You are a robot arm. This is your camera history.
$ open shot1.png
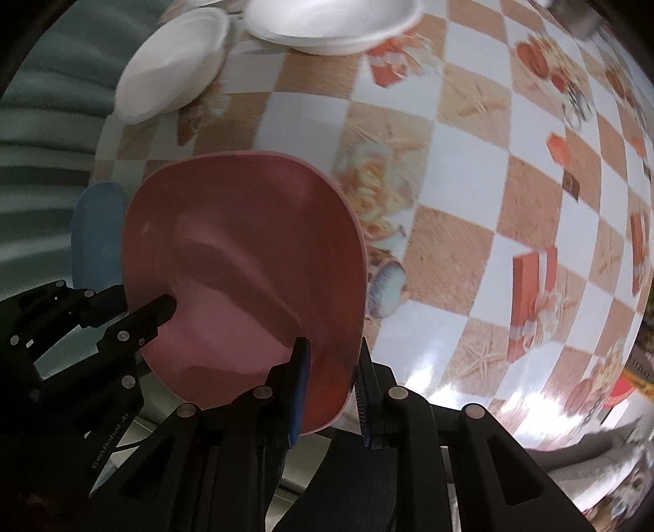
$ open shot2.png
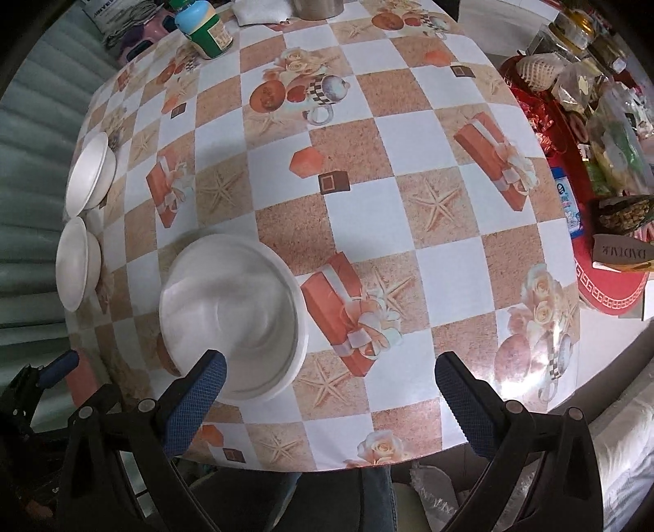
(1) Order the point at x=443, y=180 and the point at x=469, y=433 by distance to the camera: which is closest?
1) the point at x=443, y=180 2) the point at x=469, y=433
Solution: 2
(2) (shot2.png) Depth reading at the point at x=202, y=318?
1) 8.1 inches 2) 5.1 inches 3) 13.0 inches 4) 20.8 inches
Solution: 1
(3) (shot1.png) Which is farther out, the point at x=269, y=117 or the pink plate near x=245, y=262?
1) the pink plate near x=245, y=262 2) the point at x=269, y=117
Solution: 2
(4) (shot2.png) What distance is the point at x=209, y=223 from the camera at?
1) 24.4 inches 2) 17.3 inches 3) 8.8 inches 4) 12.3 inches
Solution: 3
